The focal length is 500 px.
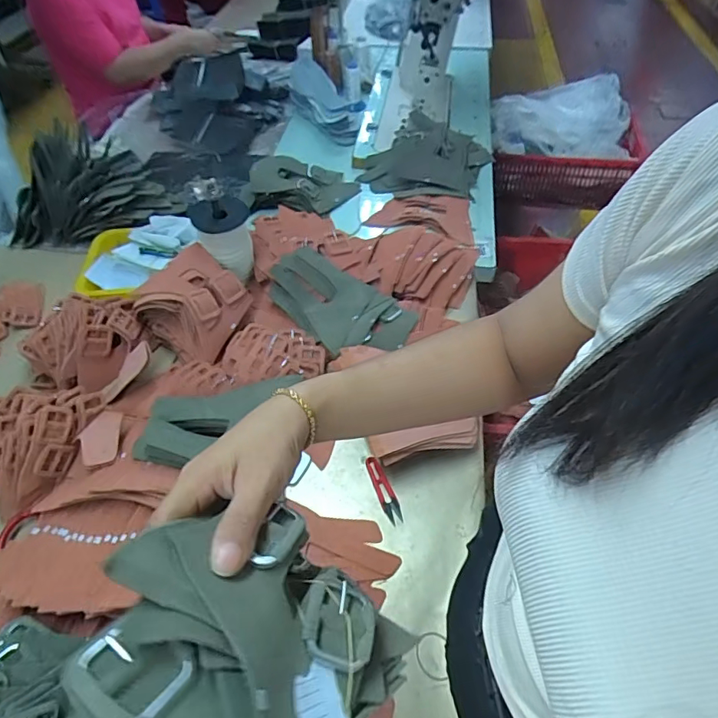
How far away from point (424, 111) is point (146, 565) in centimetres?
121.8

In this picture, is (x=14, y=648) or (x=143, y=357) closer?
(x=14, y=648)

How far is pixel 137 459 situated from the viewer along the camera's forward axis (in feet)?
2.258

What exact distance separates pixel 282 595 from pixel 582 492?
0.169 meters

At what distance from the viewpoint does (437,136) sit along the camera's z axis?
109.2cm

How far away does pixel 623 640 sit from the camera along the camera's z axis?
20.6cm

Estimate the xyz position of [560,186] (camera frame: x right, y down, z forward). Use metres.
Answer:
(0.642, -0.549, 1.580)

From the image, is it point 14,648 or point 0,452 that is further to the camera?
point 0,452

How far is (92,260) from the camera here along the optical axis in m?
1.000

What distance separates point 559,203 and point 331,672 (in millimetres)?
1668

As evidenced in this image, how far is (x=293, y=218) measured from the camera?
98.4cm

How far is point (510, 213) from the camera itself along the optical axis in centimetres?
158.4

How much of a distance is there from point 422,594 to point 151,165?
1.142 meters

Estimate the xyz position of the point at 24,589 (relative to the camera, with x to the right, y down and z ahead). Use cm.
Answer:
(-38.0, 26.2, 56.3)

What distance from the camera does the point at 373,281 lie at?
35.47 inches

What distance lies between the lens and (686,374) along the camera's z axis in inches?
7.50

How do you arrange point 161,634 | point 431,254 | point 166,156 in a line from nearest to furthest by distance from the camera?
point 161,634
point 431,254
point 166,156

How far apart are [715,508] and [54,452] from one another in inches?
29.34

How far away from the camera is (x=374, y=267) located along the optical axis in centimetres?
90.9

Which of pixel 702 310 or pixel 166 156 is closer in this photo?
pixel 702 310

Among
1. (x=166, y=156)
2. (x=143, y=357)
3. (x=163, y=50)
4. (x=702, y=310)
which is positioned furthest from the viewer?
(x=163, y=50)

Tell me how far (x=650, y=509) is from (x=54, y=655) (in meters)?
0.558

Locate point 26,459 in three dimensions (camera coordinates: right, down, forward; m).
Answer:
(-0.440, 0.132, 0.655)
